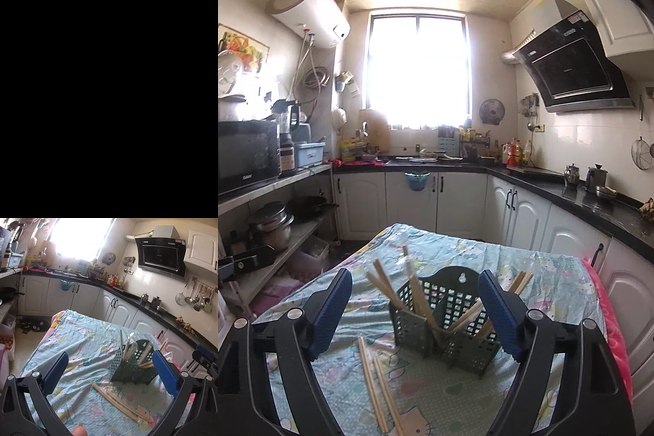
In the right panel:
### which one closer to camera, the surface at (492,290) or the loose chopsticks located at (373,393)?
surface at (492,290)

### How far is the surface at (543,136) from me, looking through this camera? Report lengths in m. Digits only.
1.594

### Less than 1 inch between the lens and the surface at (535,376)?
no

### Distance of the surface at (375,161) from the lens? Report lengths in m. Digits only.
1.576

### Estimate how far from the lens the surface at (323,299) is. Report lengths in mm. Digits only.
81

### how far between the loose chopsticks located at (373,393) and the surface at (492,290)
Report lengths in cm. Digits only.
28.3

